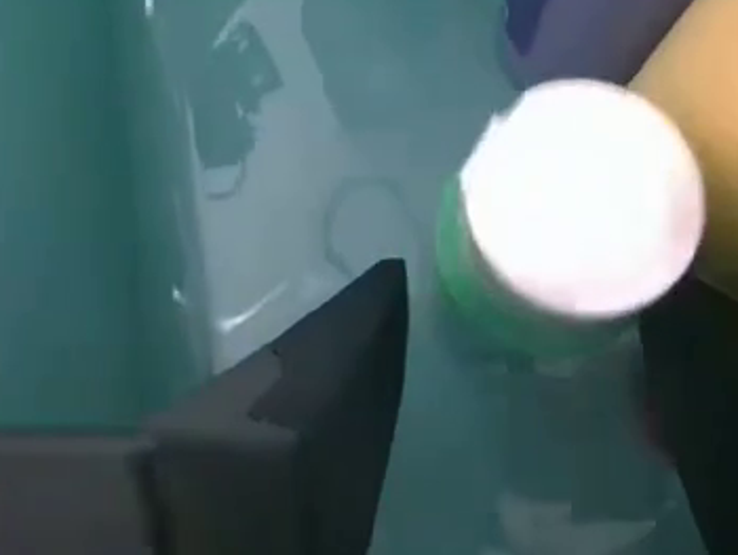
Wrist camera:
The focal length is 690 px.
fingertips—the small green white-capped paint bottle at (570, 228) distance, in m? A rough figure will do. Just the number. 0.04
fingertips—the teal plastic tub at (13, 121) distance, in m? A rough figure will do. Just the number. 0.10
